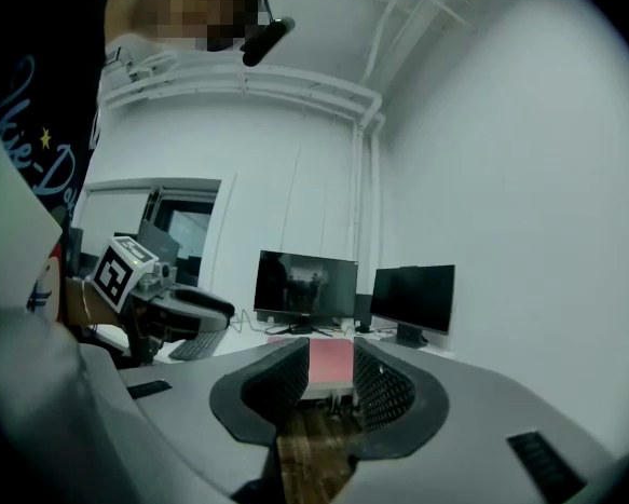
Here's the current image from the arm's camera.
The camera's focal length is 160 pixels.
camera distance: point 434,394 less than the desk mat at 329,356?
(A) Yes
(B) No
(A) Yes
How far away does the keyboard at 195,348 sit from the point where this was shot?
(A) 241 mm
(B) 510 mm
(B) 510 mm
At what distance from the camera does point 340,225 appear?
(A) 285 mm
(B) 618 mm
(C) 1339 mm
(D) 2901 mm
(C) 1339 mm
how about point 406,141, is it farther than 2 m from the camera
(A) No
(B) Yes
(A) No
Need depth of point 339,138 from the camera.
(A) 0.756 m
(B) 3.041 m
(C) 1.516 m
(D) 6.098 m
(C) 1.516 m
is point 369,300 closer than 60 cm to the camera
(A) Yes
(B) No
(B) No
